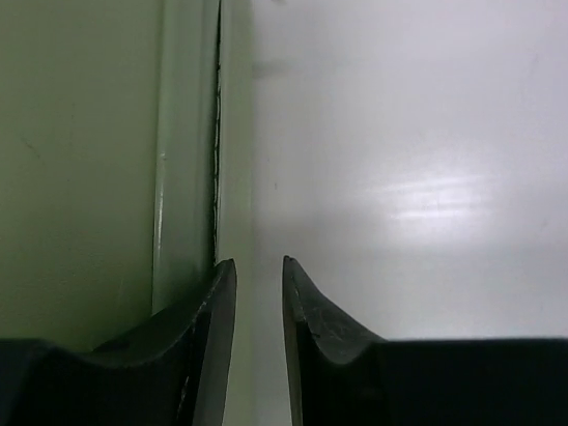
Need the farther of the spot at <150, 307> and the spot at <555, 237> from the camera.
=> spot at <555, 237>
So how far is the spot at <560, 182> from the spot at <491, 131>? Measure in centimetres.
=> 5
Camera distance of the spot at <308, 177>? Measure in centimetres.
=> 26
